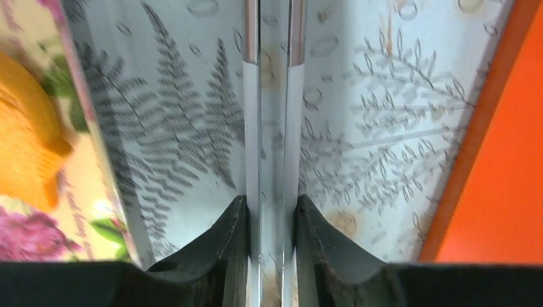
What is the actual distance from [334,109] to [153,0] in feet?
0.251

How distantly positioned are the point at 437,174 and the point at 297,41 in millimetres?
85

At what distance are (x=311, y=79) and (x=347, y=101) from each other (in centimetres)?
1.7

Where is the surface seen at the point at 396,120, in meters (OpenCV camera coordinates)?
(0.051, -0.014, 0.138)

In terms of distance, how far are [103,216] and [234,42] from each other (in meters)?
0.094

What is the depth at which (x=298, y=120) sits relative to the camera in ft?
0.425

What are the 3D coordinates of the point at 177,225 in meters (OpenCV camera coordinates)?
(-0.043, 0.033, 0.155)

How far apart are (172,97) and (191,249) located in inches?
2.65

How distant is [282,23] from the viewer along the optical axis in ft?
0.402

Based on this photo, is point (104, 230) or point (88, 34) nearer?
point (88, 34)

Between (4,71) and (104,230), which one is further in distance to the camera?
(104,230)

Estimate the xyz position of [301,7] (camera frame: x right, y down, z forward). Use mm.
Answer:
(10, -51, 118)

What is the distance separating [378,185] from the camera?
150 mm

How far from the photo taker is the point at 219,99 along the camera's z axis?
133 mm

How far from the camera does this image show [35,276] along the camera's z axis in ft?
0.109

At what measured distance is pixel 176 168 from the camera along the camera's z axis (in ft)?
0.472

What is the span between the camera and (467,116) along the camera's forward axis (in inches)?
5.45

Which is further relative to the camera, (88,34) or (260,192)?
(260,192)

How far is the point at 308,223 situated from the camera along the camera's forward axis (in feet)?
0.345

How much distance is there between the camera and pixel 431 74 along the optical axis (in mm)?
131

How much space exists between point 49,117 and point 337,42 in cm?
10.7
